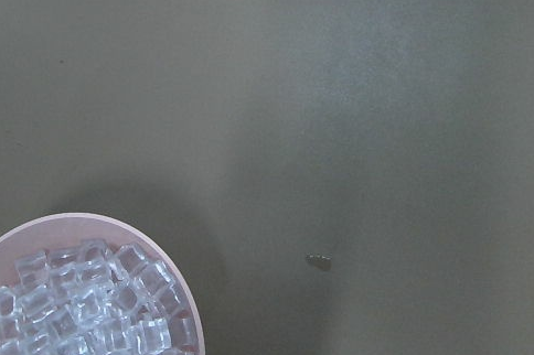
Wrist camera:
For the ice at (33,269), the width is 2.4 cm.
